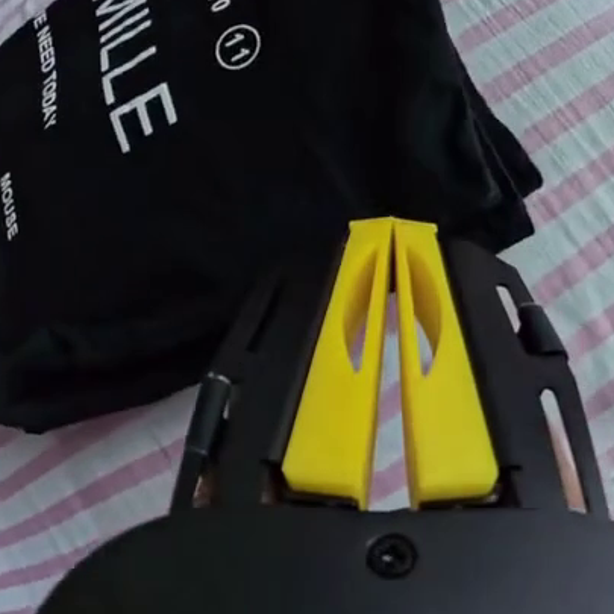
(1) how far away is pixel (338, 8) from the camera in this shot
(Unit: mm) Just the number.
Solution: 231
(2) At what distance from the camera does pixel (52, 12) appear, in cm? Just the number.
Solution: 29.5
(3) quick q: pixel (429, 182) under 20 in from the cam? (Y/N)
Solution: Y
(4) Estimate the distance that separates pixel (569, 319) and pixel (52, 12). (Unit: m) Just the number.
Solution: 0.489
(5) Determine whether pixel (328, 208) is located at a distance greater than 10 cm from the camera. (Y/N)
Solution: Y
